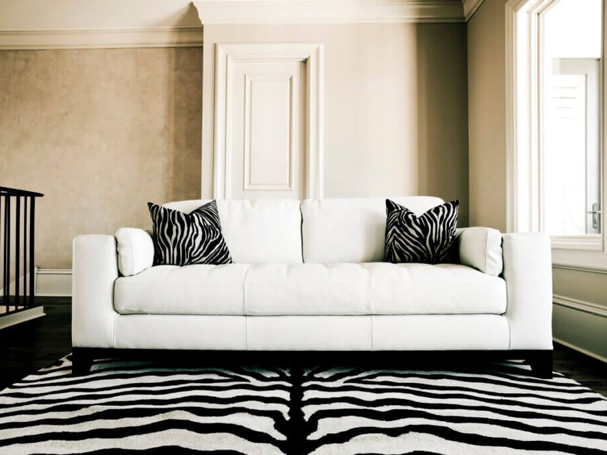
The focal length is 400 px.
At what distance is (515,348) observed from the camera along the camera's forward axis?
5.39 feet

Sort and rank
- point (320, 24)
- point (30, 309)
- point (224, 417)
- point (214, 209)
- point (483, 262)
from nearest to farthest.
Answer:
1. point (224, 417)
2. point (483, 262)
3. point (214, 209)
4. point (30, 309)
5. point (320, 24)

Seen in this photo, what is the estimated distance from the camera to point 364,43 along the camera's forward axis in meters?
3.62

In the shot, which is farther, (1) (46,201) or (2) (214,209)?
(1) (46,201)

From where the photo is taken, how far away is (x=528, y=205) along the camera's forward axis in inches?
108

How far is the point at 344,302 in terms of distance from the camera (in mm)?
1628

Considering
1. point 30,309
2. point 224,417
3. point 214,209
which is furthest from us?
point 30,309

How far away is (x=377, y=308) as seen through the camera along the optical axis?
5.35 feet

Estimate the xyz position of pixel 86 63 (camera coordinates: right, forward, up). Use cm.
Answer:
(-224, 403, 169)

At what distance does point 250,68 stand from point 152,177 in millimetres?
1480

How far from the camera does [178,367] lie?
1754 millimetres

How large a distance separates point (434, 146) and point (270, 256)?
2.15 meters

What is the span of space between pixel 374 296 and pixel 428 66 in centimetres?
278

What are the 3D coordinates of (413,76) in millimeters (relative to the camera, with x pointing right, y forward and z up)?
(993, 3635, 1369)

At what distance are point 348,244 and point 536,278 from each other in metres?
0.92

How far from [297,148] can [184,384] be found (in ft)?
8.28

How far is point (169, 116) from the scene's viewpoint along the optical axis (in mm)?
4031

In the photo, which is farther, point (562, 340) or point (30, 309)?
point (30, 309)

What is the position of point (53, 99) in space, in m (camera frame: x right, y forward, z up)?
(-2.59, 4.03, 1.32)

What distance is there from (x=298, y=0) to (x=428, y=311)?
3078 millimetres

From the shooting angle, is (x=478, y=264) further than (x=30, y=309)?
No

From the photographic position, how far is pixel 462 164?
11.9 ft

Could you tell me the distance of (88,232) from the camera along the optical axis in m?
4.00
